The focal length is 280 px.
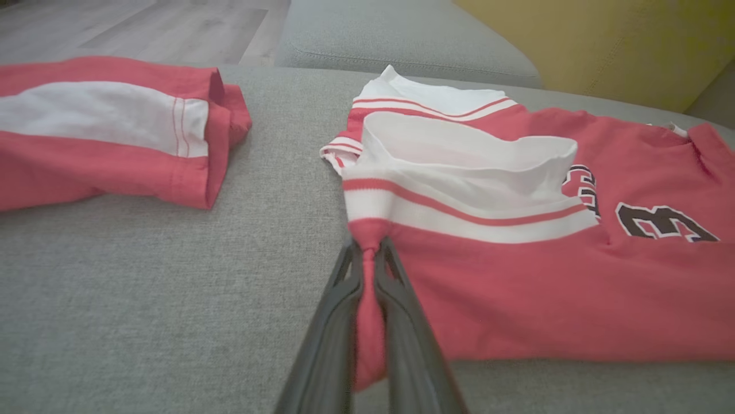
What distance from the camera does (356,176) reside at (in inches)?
4.48

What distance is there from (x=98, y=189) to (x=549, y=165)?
0.257 meters

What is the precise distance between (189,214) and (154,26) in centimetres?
196.3

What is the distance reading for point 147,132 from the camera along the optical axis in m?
0.156

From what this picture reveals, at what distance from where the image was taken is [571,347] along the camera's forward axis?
0.404 ft

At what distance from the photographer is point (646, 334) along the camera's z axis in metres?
0.129

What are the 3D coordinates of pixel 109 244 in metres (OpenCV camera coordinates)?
(-0.135, 0.013, 0.142)

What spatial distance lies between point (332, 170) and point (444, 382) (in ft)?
0.524

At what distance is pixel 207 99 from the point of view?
17.1 cm

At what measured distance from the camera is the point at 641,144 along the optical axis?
0.256 meters

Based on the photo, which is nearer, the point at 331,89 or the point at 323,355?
the point at 323,355

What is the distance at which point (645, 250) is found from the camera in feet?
0.549

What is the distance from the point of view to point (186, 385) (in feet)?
0.361

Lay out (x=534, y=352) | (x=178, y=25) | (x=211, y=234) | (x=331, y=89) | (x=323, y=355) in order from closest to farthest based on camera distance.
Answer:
(x=323, y=355) → (x=534, y=352) → (x=211, y=234) → (x=331, y=89) → (x=178, y=25)

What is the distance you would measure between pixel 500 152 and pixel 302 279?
0.436 feet

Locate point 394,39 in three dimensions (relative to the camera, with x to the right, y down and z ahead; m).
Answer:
(0.051, -0.343, 0.530)

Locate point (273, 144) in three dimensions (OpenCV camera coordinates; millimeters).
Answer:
(-70, -56, 209)

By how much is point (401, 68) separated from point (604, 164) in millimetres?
391

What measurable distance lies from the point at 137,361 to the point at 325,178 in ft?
0.443

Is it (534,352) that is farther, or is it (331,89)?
(331,89)

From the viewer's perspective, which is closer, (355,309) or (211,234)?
(355,309)

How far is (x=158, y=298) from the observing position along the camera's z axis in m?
0.128

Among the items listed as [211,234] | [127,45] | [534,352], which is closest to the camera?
[534,352]
